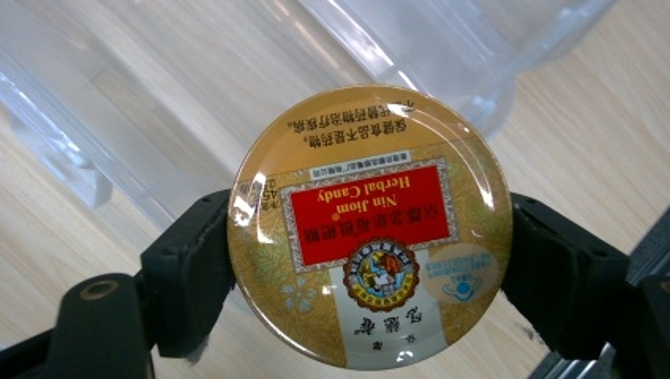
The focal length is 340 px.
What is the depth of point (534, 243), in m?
0.07
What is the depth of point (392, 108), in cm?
7.1
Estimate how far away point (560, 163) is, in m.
0.29
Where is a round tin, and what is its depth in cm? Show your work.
Position in the image: (370, 209)
Edge pixels: (228, 227), (511, 227)
Size in the image = 511 - 228 = 283 px
Actual size ≈ 6.0 cm
Distance from the camera = focal length · actual size / size in the image = 340 · 6.0 / 283 = 7.2 cm
